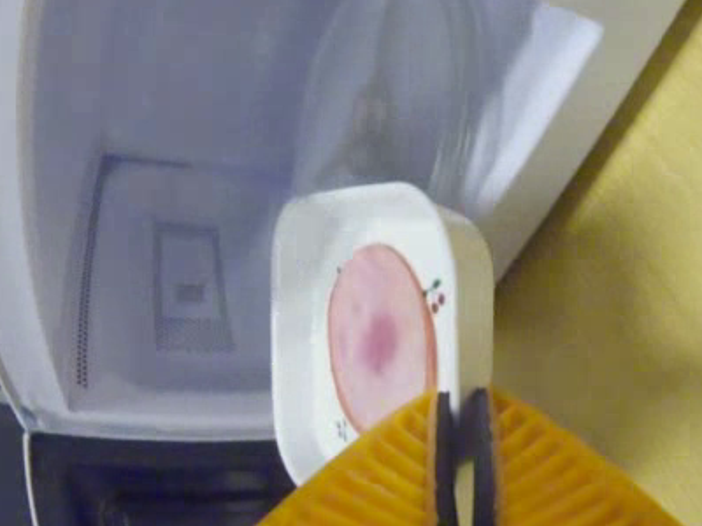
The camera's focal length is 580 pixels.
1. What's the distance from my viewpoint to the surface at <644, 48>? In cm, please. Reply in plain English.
From the viewpoint of this photo, the surface at <644, 48> is 16.6 cm away.
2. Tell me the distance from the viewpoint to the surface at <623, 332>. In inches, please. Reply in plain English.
From the lens, the surface at <623, 332> is about 8.5 in away.
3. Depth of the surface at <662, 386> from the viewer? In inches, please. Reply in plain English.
In this image, the depth of the surface at <662, 386> is roughly 7.7 in.
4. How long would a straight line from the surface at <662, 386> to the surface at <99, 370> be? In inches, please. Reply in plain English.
The surface at <99, 370> lies at a distance from the surface at <662, 386> of about 11.2 in.
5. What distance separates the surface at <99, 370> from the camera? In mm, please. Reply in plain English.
The surface at <99, 370> appears at a camera distance of 298 mm.
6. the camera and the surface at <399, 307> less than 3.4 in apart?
no
